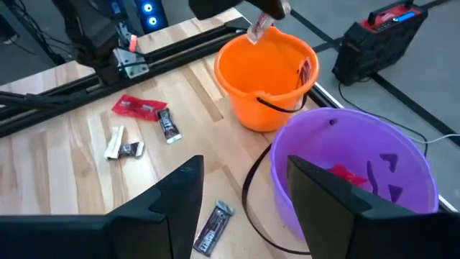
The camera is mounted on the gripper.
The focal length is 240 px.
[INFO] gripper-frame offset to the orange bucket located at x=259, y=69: 5.1 centimetres right / 0.1 centimetres up / 38.9 centimetres forward
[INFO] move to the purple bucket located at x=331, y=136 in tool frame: 14.4 centimetres right / 8.0 centimetres down / 23.0 centimetres forward
